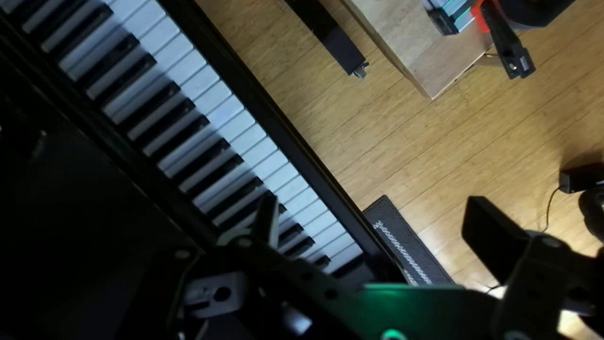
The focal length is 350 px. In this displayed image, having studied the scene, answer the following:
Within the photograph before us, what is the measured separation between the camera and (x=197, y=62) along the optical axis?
0.44 meters

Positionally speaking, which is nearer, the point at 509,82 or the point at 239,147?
the point at 239,147

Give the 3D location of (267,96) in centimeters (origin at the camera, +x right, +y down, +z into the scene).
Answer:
(-5.2, -10.6, 49.2)

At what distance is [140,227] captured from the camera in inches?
16.31

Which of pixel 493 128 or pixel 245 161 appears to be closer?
pixel 245 161

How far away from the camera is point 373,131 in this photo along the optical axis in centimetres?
129.0

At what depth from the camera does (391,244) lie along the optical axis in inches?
56.47

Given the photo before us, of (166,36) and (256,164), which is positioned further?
(256,164)

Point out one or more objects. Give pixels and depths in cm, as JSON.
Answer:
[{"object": "wooden board", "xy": [424, 52], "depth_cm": 45.9}, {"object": "dark mat", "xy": [406, 250], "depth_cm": 144.5}]

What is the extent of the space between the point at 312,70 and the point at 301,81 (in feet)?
0.17

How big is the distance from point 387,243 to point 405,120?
50.9 centimetres

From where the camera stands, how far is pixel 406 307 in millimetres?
88

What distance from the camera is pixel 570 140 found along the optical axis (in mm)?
1343

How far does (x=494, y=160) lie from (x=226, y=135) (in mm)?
1222

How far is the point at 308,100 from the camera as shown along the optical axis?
124.2 centimetres

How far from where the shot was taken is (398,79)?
1231 millimetres

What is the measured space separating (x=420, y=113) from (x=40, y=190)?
3.831 ft

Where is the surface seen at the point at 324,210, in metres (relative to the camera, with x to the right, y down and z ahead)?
(0.031, 0.058, 0.510)
